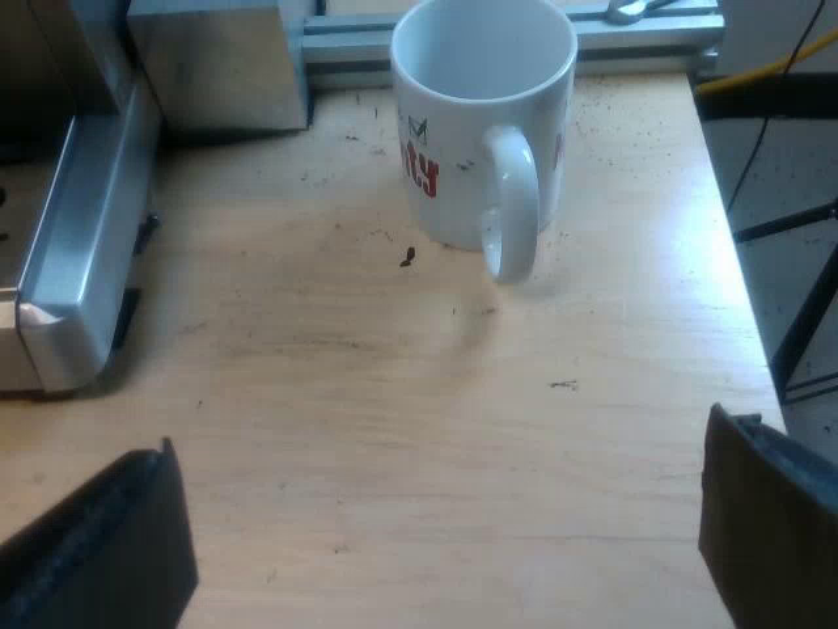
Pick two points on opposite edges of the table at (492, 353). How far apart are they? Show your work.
Actual span: about 29.9 cm
Opposite edges: (125, 353), (761, 353)
Apparent span = 761 - 125 = 636 px
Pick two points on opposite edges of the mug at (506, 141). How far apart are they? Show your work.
Actual span: about 7.8 cm
Opposite edges: (400, 141), (564, 141)
Apparent span = 564 - 400 = 164 px
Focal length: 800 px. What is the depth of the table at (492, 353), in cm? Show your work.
Depth = focal length * actual span / apparent span = 800 * 29.9 / 636 = 37.6 cm
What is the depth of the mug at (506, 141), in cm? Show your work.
Depth = focal length * actual span / apparent span = 800 * 7.8 / 164 = 38.0 cm
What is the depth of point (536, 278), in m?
0.403
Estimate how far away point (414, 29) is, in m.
0.374
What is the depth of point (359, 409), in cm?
36.3
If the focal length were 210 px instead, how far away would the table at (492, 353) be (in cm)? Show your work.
Depth = focal length * actual span / apparent span = 210 * 29.9 / 636 = 9.9 cm
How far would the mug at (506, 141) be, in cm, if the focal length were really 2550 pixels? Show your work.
Depth = focal length * actual span / apparent span = 2550 * 7.8 / 164 = 121.3 cm
